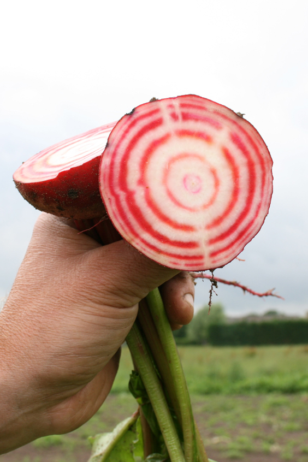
[request] Is it the case that the green leaf at pixel [144, 403] lies farther from the camera than the cut beet half at pixel [186, 181]?
[reply] Yes
[request] Which of the green stem at pixel [158, 355] and point [41, 181] is at the front, depth-wise?
[reply] Going with point [41, 181].
[request] How much distance separates the camera from point [11, 353]? A rough figure will do.
[reply] That's 11 inches.
[request] Taking depth into account, what's the distance between the green stem at pixel [158, 355] and the cut beet half at pixel [186, 181]? A rough figure will do.
[reply] Approximately 5 inches.
